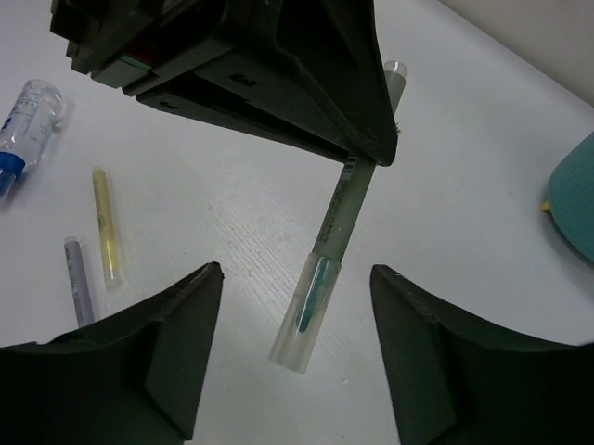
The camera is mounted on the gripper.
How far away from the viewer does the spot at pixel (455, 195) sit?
approx. 14.8 inches
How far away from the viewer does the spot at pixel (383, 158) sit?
approx. 5.1 inches
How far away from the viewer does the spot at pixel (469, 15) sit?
approx. 21.4 inches
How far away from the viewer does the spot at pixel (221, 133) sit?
approx. 15.1 inches
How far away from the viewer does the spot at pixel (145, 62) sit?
approx. 3.3 inches
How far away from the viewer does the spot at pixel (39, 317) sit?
approx. 10.8 inches
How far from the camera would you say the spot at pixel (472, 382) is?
approx. 2.5 inches
